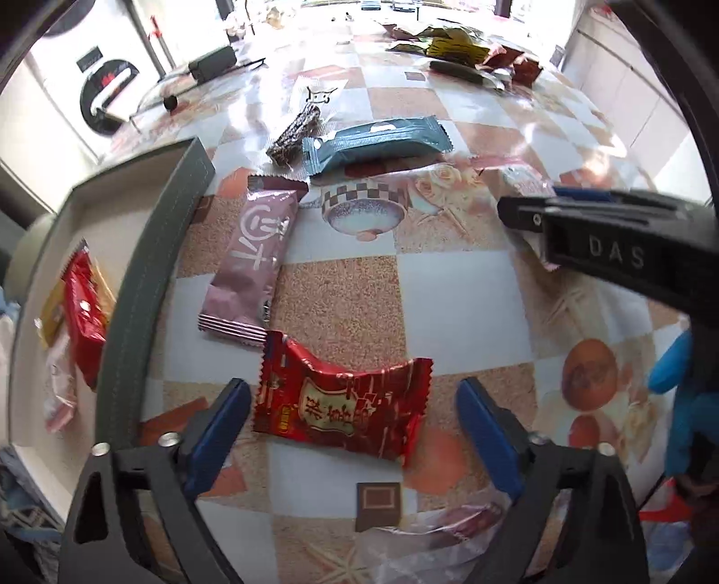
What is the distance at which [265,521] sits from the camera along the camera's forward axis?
0.313 feet

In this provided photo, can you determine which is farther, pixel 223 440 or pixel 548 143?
pixel 548 143

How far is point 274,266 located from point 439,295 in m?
0.081

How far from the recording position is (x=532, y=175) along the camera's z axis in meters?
0.124

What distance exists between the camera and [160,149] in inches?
5.71

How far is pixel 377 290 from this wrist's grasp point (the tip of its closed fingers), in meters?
0.044

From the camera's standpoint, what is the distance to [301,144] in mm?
164

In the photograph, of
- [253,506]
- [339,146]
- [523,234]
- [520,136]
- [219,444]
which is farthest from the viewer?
[520,136]

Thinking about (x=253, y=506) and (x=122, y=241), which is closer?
(x=253, y=506)

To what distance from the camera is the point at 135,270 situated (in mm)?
110

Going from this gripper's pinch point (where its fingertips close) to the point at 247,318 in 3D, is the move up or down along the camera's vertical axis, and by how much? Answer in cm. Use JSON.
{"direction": "up", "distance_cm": 2.9}

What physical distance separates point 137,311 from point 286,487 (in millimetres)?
116

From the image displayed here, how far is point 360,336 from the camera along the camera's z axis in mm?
125

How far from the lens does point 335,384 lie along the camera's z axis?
0.102 m

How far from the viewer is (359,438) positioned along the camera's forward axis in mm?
101

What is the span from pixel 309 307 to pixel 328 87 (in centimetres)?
18.6

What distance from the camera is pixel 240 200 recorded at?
0.517ft

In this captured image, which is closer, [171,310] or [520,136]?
[171,310]

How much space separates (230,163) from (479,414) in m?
0.218

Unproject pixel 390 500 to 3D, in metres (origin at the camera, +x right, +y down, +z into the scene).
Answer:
(0.016, 0.084, 0.098)

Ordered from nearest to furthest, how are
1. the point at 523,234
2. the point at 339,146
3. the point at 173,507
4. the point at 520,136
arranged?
the point at 173,507
the point at 523,234
the point at 339,146
the point at 520,136

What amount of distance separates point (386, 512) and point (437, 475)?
1.09 inches

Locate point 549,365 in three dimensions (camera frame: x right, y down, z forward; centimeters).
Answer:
(10.0, 2.9, 11.3)

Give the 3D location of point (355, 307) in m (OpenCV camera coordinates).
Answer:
(0.001, 0.000, 0.129)

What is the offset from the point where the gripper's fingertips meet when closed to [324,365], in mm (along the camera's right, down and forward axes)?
(-11, -11, -20)

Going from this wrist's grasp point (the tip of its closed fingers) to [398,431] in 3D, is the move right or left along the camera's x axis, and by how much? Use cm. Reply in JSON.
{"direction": "right", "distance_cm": 1.8}

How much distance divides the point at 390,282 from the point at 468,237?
0.169 feet
